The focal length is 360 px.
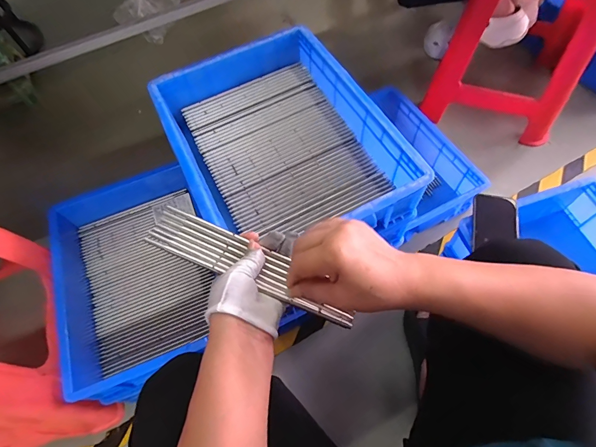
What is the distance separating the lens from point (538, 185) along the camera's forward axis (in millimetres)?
917

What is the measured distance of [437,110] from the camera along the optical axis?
1.061m

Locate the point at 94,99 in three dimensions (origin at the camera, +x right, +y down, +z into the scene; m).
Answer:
(-0.871, -0.530, 1.528)

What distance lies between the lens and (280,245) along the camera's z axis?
41.3 cm

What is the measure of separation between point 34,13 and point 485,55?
1.629 m

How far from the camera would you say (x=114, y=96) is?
156.7 centimetres

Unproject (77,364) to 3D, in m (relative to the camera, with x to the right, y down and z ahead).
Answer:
(-0.378, 0.242, 0.610)

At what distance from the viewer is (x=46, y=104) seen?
55.49 inches

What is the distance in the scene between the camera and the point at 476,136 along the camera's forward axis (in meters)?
1.049

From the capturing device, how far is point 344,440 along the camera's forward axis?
2.174 feet

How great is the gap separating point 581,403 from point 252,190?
51.6cm

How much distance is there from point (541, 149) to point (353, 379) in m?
0.867

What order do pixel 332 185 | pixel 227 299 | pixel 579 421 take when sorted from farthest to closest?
pixel 332 185, pixel 579 421, pixel 227 299

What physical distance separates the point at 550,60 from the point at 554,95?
0.346m

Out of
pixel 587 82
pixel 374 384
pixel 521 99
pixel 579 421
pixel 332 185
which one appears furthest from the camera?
pixel 587 82

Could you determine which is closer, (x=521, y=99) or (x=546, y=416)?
(x=546, y=416)

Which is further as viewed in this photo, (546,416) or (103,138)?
(103,138)

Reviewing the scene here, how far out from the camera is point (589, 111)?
104.2cm

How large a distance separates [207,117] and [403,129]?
57.0 cm

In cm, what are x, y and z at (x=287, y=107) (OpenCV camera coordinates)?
(-1.9, -21.2, 65.3)

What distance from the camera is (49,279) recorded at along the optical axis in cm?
67.9

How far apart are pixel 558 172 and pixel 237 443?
1030 millimetres

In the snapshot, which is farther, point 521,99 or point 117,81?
point 117,81
